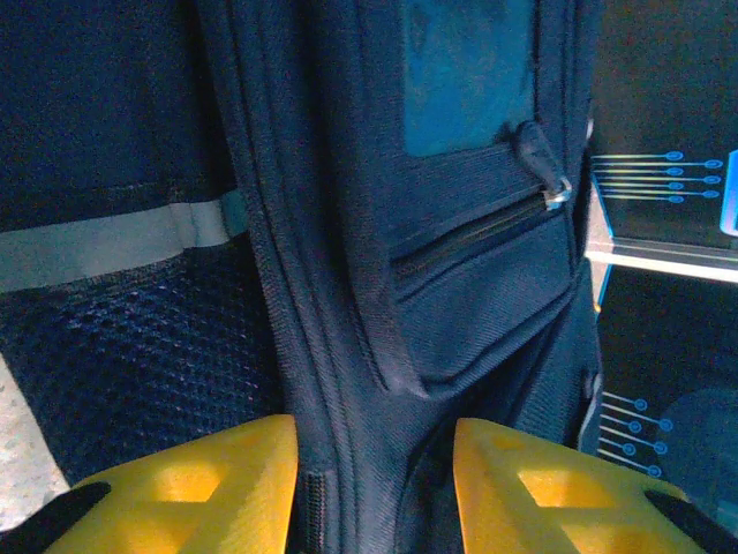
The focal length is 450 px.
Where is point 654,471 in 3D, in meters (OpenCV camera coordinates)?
(0.443, 0.303, 0.689)

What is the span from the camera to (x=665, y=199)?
63.1 centimetres

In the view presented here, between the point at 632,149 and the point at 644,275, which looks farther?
the point at 644,275

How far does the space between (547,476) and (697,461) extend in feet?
2.602

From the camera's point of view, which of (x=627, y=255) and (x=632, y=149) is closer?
(x=632, y=149)

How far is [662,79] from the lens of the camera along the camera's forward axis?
17.37 inches

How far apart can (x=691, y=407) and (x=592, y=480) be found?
2.619ft

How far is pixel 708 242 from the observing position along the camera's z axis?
2.293 ft

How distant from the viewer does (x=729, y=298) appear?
0.706 m

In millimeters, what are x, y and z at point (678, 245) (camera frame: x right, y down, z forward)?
(512, -51, 735)

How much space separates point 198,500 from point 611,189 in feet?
2.362

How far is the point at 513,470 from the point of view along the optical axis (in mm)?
69

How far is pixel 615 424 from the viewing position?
2.419 feet

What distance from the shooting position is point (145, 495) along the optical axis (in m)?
0.063

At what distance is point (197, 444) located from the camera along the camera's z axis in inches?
2.98

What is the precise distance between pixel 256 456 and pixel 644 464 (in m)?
0.817
